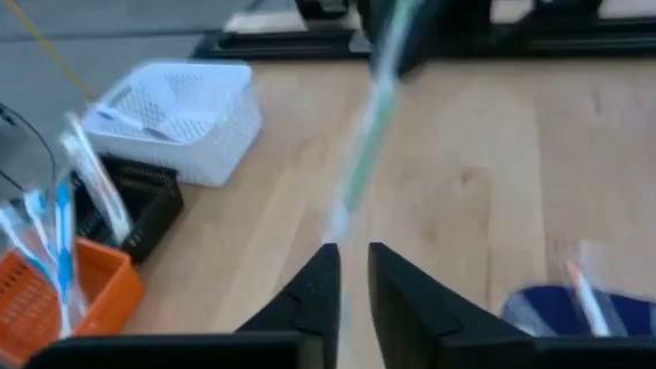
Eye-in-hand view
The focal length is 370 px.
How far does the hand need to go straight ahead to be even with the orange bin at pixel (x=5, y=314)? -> Roughly 21.5 cm ahead of the tips.
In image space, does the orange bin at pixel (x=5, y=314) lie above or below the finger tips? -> The orange bin at pixel (x=5, y=314) appears below the finger tips in the camera image.
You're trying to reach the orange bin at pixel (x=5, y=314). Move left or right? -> Left, I think.
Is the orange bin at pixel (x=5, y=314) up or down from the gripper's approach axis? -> Move down.
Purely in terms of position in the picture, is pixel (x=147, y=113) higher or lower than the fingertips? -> Pixel (x=147, y=113) is higher in the picture.
